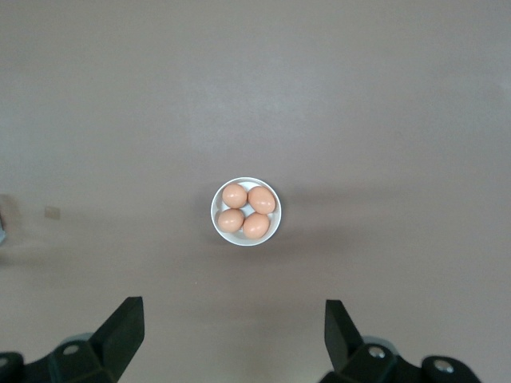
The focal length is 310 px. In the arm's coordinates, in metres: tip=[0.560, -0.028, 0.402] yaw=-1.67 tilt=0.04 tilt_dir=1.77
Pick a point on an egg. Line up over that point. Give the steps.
Egg: at (261, 199)
Spot straight below the gripper: (257, 201)
Offset right in the picture ~ 0.007 m
Offset up in the picture ~ 0.003 m
Picture right, in the arm's axes = (cos(yaw), sin(yaw)) = (cos(-1.67), sin(-1.67)) = (-0.099, -0.995)
Picture up, in the arm's axes = (-sin(yaw), cos(yaw)) = (0.995, -0.099)
Move = offset right * picture right + offset up * picture up = 0.007 * (-0.099, -0.995) + 0.003 * (0.995, -0.099) = (0.002, -0.007) m
Goal = tip + move = (0.560, -0.028) + (0.002, -0.007) = (0.562, -0.035) m
Distance to move = sqrt(0.002**2 + (-0.007)**2) = 0.007 m
Lined up before the move (within 0.02 m)? 0.007 < 0.02, so yes
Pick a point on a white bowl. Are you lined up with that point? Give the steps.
White bowl: at (249, 183)
Spot straight below the gripper: (257, 201)
Offset right in the picture ~ -0.015 m
Offset up in the picture ~ 0.028 m
Picture right, in the arm's axes = (cos(yaw), sin(yaw)) = (cos(-1.67), sin(-1.67)) = (-0.099, -0.995)
Picture up, in the arm's axes = (-sin(yaw), cos(yaw)) = (0.995, -0.099)
Move = offset right * picture right + offset up * picture up = -0.015 * (-0.099, -0.995) + 0.028 * (0.995, -0.099) = (0.029, 0.012) m
Goal = tip + move = (0.560, -0.028) + (0.029, 0.012) = (0.589, -0.016) m
Distance to move = sqrt(0.029**2 + 0.012**2) = 0.031 m
Lined up (within 0.02 m)? 0.031 >= 0.02, so no
